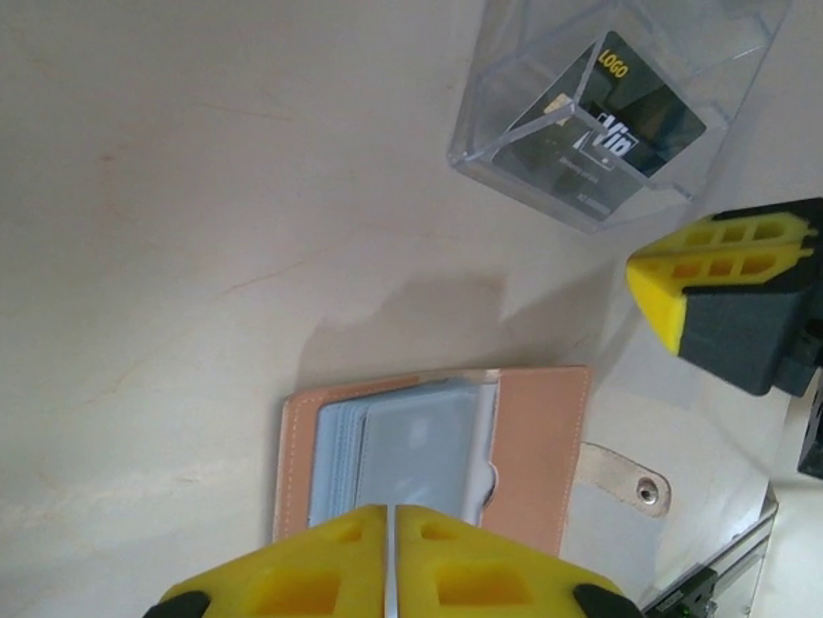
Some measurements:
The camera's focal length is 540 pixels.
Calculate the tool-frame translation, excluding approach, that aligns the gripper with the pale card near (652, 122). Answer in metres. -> Aligning the claw with the pale card near (652, 122) in the gripper's frame takes 0.102 metres right and 0.054 metres up.
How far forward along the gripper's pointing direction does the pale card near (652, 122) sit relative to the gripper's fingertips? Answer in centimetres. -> The forward distance from the fingertips along the tool axis to the pale card near (652, 122) is 15.5 centimetres.
